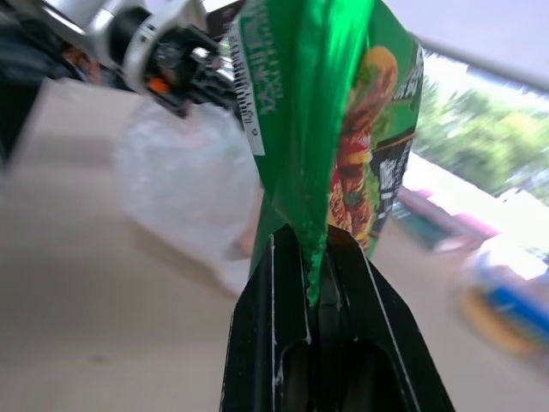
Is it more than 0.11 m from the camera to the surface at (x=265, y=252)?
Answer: No.
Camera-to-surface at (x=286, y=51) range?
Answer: 0.072 m.
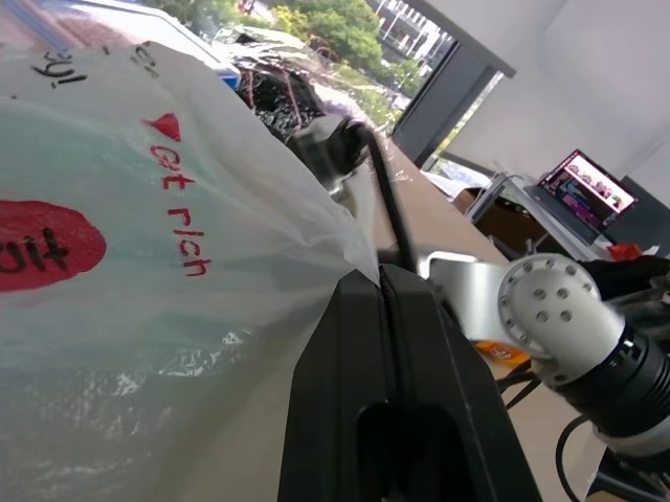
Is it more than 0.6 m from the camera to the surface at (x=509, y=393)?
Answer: No.
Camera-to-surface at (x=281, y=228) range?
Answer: 0.108 m.
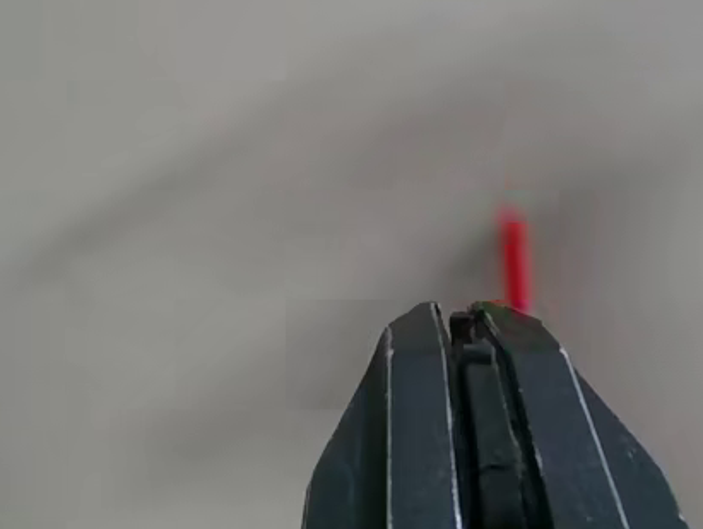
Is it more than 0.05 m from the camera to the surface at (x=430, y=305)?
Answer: Yes.
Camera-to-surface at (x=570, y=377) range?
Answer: 0.061 m.
